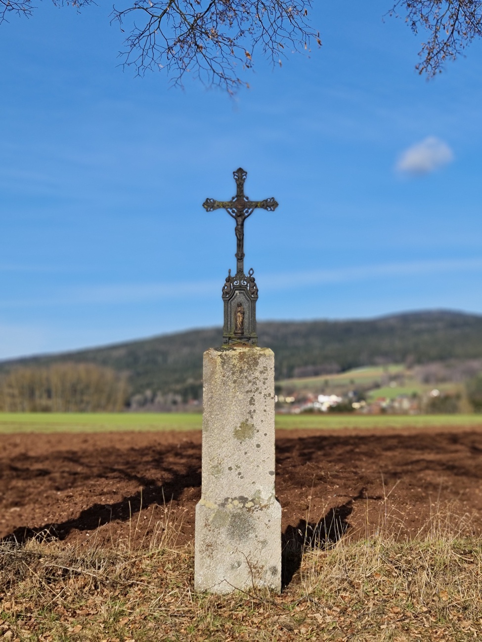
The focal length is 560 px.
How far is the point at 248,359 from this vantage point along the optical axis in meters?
6.41

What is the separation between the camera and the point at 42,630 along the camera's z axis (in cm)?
579

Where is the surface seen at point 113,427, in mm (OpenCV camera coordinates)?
(-7655, 6394, 33469)

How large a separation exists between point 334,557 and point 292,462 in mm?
3815

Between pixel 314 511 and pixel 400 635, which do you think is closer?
pixel 400 635

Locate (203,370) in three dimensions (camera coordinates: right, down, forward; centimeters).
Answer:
(-42, 56, 636)

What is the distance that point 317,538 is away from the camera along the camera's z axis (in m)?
7.57

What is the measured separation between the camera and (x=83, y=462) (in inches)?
540

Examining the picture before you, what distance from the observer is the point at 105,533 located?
8.02 meters

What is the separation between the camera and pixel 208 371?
6.38 meters

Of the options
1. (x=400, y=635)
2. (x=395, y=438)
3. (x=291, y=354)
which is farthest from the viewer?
(x=291, y=354)

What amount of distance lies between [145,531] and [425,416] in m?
41.6

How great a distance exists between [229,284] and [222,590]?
139 inches

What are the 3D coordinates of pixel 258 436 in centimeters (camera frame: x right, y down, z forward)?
(20, 131, 635)

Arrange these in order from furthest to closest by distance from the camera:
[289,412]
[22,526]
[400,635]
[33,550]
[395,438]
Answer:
[289,412], [395,438], [22,526], [33,550], [400,635]

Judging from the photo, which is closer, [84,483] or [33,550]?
[33,550]

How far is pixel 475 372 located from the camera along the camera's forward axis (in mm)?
67562

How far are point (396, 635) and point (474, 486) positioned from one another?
6.95 metres

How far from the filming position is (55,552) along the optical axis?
7211 millimetres

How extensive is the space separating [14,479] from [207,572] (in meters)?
8.62

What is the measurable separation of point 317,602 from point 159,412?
184 feet

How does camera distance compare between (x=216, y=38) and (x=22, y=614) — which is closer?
(x=22, y=614)

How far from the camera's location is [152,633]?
5660 mm
